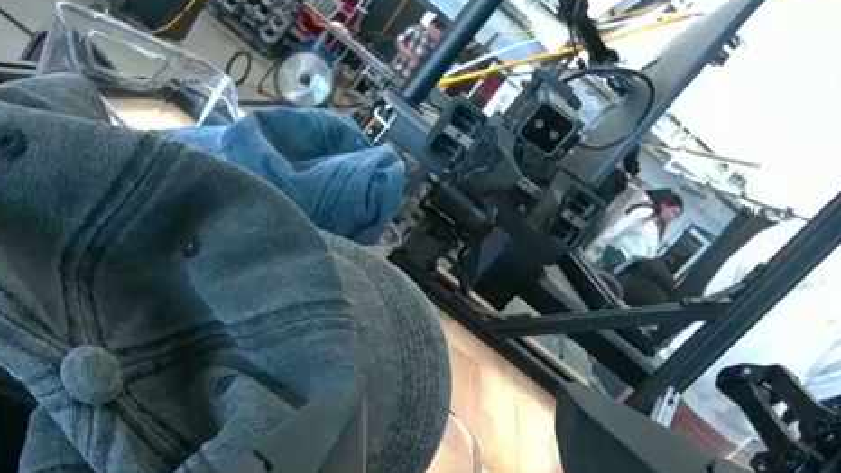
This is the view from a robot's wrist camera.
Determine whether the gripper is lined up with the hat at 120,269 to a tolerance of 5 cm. Nope.
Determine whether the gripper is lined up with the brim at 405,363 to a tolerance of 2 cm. Nope.
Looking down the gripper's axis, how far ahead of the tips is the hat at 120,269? Approximately 8.5 cm.
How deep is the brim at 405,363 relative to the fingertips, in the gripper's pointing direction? Approximately 12.9 cm.
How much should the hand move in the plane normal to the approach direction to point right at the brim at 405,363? 1.5 cm to the left, then 5.4 cm down.
